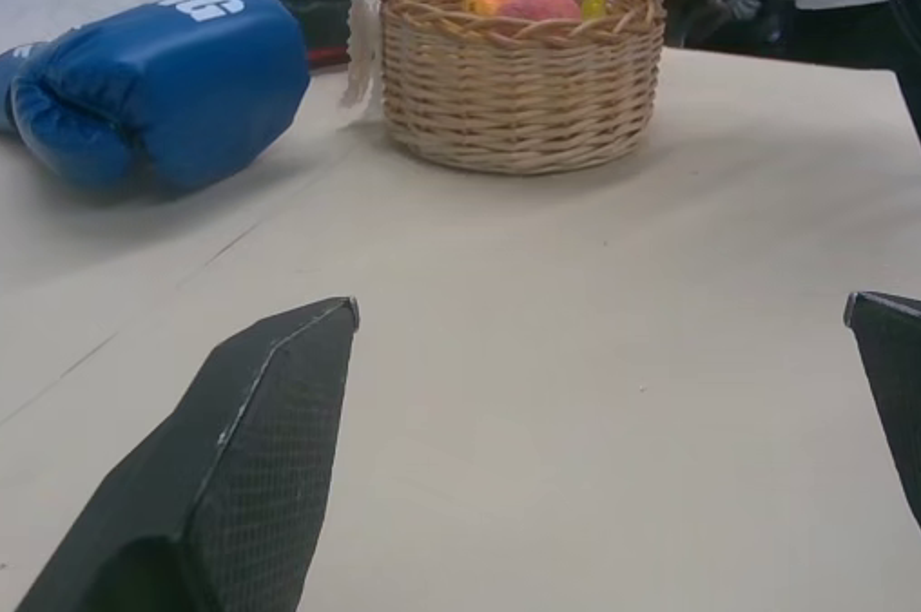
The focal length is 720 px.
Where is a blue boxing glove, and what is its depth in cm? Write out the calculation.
Position in the image: (151, 82)
Endpoints: (26, 146), (305, 51)
Apparent size = √((305 - 26)² + (146 - 51)²) = 295 px
Actual size ≈ 16.1 cm
Distance from the camera = focal length × actual size / apparent size = 720 × 16.1 / 295 = 39.3 cm
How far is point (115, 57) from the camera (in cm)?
37.5
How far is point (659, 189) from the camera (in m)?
0.454
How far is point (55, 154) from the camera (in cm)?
38.2
